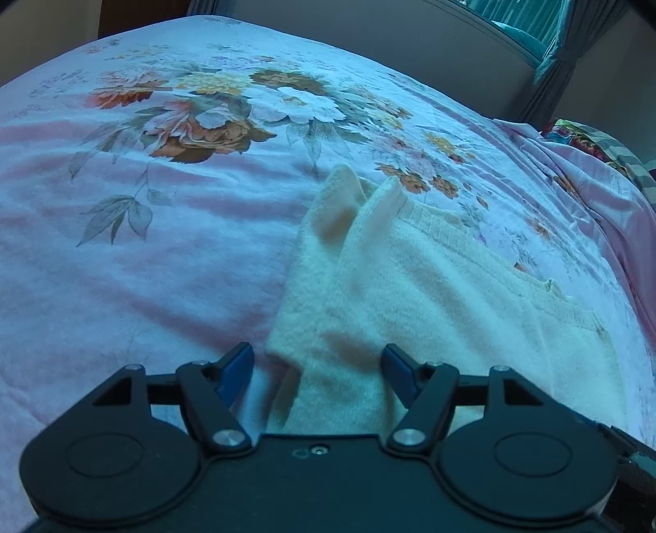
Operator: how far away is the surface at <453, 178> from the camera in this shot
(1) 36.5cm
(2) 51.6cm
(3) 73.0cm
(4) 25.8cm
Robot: (1)
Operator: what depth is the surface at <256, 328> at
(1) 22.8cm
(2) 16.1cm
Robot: (2)
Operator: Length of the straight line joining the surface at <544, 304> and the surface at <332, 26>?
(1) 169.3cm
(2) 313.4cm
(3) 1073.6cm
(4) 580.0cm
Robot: (1)
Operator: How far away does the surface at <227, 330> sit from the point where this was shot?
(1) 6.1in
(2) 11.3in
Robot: (1)
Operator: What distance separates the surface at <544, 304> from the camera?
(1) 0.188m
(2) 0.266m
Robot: (2)
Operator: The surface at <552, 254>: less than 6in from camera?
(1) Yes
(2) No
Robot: (2)
